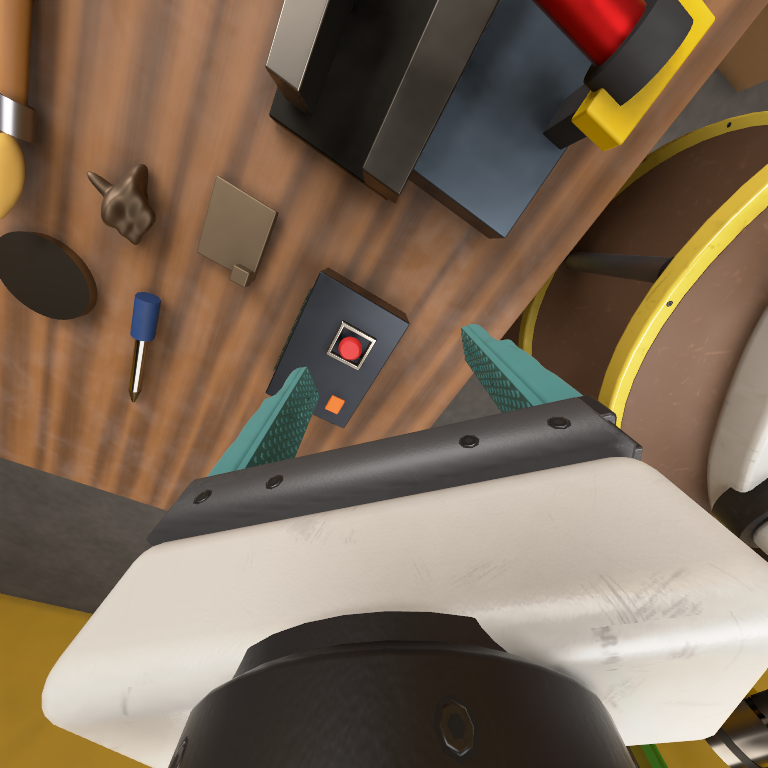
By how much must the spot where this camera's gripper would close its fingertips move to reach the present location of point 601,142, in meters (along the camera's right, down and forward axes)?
(0.156, -0.161, 0.019)

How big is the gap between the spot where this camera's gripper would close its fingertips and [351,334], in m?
0.174

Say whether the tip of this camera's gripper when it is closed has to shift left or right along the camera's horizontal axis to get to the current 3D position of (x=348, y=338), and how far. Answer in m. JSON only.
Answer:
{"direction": "left", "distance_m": 0.043}

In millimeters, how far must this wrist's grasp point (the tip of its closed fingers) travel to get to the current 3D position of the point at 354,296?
171

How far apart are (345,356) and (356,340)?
0.077 ft

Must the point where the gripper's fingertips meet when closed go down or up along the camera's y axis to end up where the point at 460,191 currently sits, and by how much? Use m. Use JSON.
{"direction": "up", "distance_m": 0.183}

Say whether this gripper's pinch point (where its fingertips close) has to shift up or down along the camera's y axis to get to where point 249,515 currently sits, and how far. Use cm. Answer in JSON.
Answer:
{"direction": "down", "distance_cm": 4.4}

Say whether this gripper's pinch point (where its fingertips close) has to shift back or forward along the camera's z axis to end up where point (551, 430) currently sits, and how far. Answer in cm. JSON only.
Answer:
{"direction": "back", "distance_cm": 12.2}

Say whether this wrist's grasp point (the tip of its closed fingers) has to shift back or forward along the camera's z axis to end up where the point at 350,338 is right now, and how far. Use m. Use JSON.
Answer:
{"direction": "forward", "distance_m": 0.148}

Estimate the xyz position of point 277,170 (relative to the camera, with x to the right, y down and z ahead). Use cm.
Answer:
(-12.0, -24.0, 31.7)

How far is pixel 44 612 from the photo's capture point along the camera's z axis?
2.057 m

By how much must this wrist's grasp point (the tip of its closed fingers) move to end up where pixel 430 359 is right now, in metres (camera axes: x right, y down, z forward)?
(0.068, -0.024, 0.238)

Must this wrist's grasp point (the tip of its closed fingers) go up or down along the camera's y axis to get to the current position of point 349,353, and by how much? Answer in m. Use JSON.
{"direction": "up", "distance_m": 0.023}

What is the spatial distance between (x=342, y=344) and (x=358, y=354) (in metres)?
0.022

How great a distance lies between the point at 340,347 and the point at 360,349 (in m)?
0.024

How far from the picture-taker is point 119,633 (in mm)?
48

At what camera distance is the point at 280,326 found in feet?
1.303

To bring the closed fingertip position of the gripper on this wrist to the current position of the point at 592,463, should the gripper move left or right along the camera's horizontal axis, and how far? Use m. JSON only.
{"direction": "right", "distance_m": 0.038}

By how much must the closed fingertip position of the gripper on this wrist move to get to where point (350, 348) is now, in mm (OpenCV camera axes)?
(-41, -29, 150)

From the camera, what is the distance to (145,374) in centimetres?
42.7
